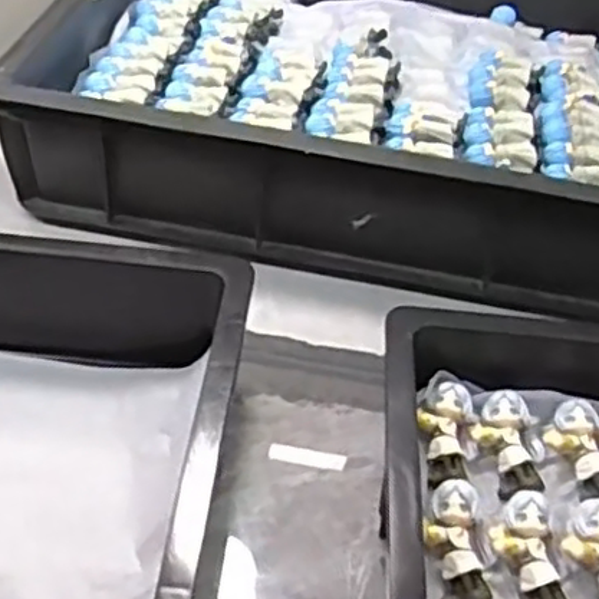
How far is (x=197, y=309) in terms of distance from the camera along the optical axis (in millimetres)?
594

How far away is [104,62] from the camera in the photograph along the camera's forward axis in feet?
2.302

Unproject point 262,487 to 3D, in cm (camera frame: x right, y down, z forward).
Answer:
(-2.1, 10.8, 52.8)

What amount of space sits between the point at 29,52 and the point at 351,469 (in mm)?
377

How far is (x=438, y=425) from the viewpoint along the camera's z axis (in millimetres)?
505

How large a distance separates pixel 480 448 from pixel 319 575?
114 millimetres

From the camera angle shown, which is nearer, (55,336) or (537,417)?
(537,417)

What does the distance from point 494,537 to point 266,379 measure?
7.34 inches

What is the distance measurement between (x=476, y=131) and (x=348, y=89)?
0.371ft

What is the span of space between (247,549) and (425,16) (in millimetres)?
536

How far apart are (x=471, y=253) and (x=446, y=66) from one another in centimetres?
23.4

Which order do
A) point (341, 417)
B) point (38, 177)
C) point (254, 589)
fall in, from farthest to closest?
point (38, 177), point (341, 417), point (254, 589)

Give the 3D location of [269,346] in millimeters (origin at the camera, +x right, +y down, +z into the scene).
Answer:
(-20, 31, 604)

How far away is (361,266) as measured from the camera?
65.3cm

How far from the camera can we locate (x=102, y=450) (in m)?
0.531

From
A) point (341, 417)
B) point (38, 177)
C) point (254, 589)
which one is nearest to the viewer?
point (254, 589)

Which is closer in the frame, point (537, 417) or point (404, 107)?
point (537, 417)

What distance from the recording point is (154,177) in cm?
64.3

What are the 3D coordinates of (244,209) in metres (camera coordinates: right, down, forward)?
(-0.039, -0.066, 0.630)

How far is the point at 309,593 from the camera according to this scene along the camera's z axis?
0.485 meters

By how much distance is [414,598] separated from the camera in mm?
392

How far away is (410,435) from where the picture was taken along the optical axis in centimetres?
45.5
